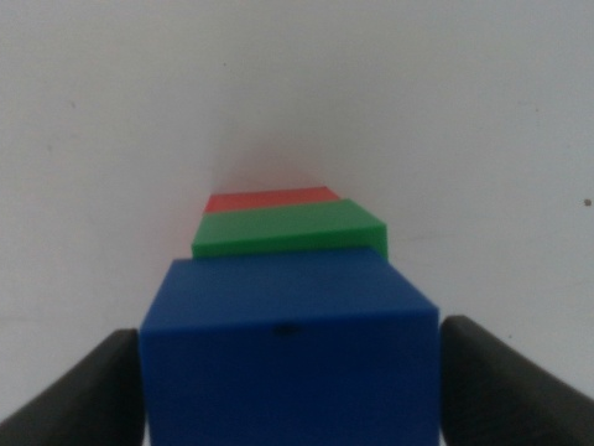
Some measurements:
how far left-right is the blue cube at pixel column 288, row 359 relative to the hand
Left: 2 millimeters
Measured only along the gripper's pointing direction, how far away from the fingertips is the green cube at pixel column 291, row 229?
Roughly 67 millimeters
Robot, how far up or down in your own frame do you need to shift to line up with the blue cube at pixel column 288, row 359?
Up: 5 millimeters
